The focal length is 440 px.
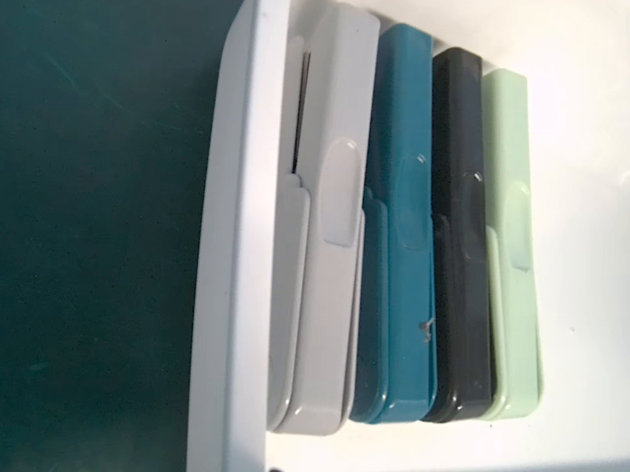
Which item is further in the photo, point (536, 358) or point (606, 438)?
point (606, 438)

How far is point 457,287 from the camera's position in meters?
0.168

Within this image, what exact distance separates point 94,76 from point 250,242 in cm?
10.0

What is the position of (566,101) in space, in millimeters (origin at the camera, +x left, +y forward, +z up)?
(-115, 226, 60)

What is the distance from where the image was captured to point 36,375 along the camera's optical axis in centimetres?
12.3

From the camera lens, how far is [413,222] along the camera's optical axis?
155mm

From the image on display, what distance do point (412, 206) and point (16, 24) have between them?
0.144m

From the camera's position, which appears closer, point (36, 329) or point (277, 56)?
point (277, 56)

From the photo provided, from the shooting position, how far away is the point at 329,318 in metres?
0.135

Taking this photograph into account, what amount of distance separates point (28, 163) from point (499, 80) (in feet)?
0.584

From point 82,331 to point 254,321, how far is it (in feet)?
0.267

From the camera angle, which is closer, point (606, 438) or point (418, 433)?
point (418, 433)

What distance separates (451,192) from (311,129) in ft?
0.198

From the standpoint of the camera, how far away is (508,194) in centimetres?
18.4

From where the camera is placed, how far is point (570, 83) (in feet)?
0.711

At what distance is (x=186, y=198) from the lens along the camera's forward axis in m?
0.155

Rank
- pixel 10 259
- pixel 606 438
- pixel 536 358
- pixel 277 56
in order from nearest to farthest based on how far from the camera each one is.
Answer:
pixel 277 56 < pixel 10 259 < pixel 536 358 < pixel 606 438

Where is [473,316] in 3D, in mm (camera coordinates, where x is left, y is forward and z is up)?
(-54, 169, -26)

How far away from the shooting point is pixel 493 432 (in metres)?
0.223

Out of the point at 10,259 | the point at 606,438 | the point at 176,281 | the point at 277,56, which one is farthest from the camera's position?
the point at 606,438

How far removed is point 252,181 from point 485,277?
117 millimetres

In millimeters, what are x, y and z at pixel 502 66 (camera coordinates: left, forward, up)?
(-77, 197, 67)

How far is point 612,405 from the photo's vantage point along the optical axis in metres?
0.274
